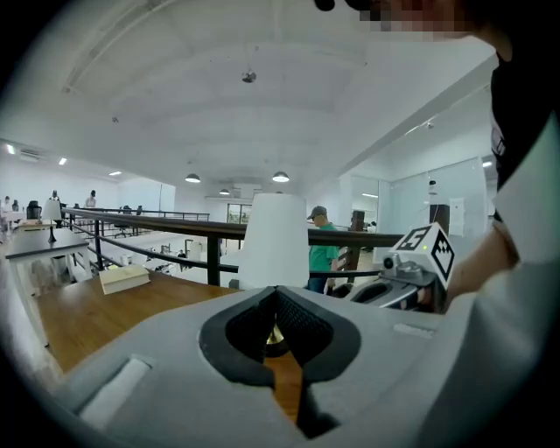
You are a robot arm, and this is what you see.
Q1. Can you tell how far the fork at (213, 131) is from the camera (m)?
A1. can't see any fork

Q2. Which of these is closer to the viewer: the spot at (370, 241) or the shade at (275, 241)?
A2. shade at (275, 241)

